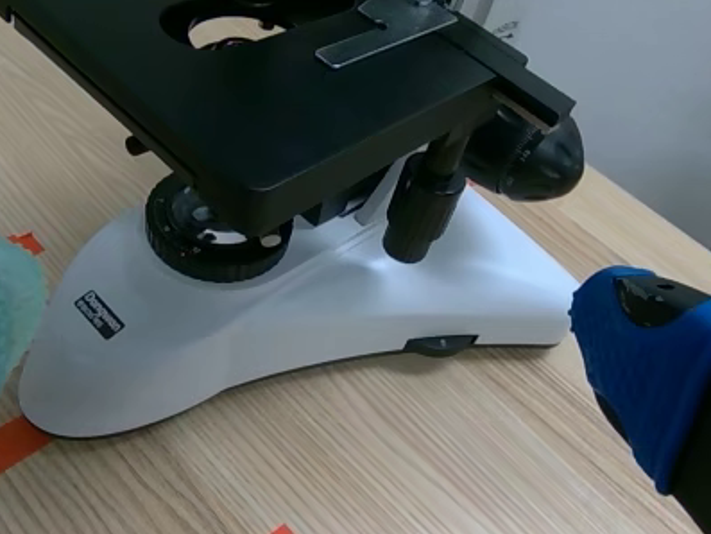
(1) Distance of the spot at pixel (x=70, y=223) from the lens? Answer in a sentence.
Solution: The range from the camera to the spot at pixel (x=70, y=223) is 40.2 centimetres.
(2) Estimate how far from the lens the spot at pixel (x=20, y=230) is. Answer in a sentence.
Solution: Measured from the camera, the spot at pixel (x=20, y=230) is 38.9 centimetres away.
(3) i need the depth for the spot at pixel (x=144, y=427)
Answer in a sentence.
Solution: The estimated depth of the spot at pixel (x=144, y=427) from the camera is 33.1 centimetres.
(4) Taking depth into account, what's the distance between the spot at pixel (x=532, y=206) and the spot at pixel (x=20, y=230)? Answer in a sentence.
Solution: distance from the spot at pixel (x=532, y=206) to the spot at pixel (x=20, y=230) is roughly 35.0 centimetres
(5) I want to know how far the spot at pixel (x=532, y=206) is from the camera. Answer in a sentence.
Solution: The camera sees the spot at pixel (x=532, y=206) at a depth of 52.9 centimetres.
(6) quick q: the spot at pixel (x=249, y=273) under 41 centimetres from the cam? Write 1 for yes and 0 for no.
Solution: 1
